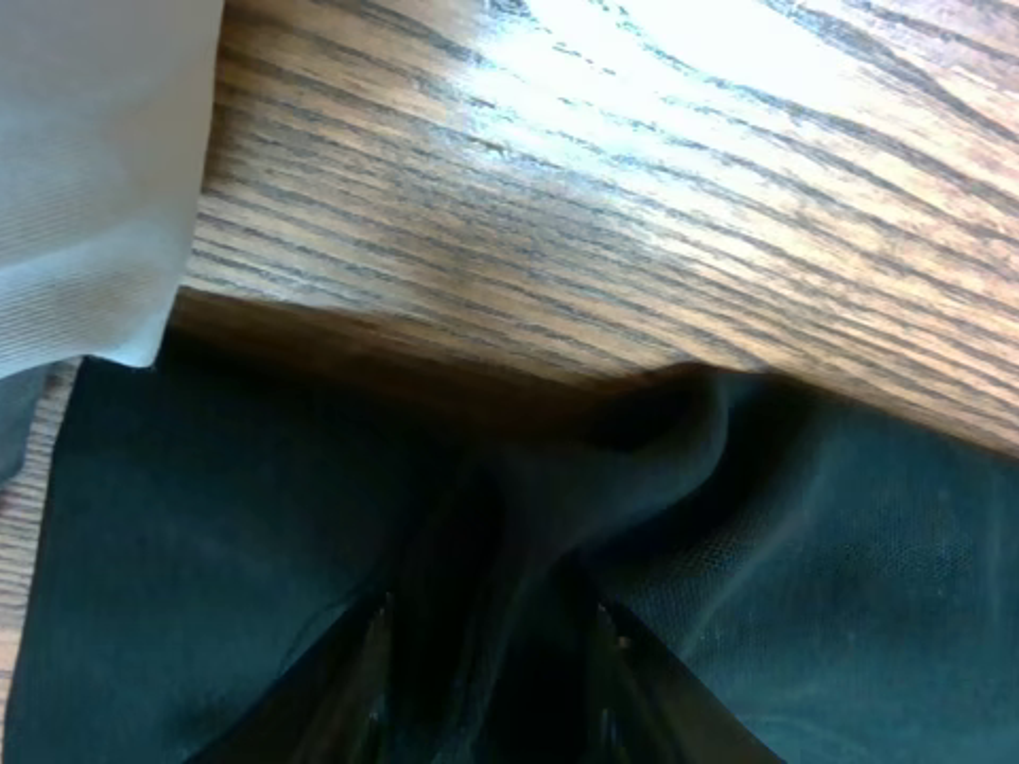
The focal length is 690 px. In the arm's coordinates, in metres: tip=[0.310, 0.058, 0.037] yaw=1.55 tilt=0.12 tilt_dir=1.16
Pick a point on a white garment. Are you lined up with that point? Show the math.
White garment: pixel (13, 109)
Where the gripper would land: (476, 493)
Gap right in the image ≈ -0.042 m
Gap up in the image ≈ 0.067 m
Image right, in the arm's axes = (cos(yaw), sin(yaw)) = (cos(1.55), sin(1.55)) = (0.021, 1.000)
Image up, in the arm's axes = (-sin(yaw), cos(yaw)) = (-1.000, 0.021)
Move = gap right × image right + gap up × image up = -0.042 × (0.021, 1.000) + 0.067 × (-1.000, 0.021) = (-0.068, -0.041) m
New position = tip + move = (0.310, 0.058) + (-0.068, -0.041) = (0.242, 0.017) m
Length of the move = √((-0.068)² + (-0.041)²) = 0.079 m
Lined up (within 0.02 m)? 0.079 ≥ 0.02, so no
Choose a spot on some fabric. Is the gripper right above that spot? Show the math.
Fabric: pixel (905, 591)
Where the gripper would land: (476, 493)
Gap right in the image ≈ 0.094 m
Gap up in the image ≈ -0.036 m
Image right, in the arm's axes = (cos(yaw), sin(yaw)) = (cos(1.55), sin(1.55)) = (0.021, 1.000)
Image up, in the arm's axes = (-sin(yaw), cos(yaw)) = (-1.000, 0.021)
Move = gap right × image right + gap up × image up = 0.094 × (0.021, 1.000) + (-0.036) × (-1.000, 0.021) = (0.038, 0.093) m
New position = tip + move = (0.310, 0.058) + (0.038, 0.093) = (0.348, 0.151) m
Length of the move = √(0.038² + 0.093²) = 0.100 m
Lined up (within 0.02 m)? 0.100 ≥ 0.02, so no
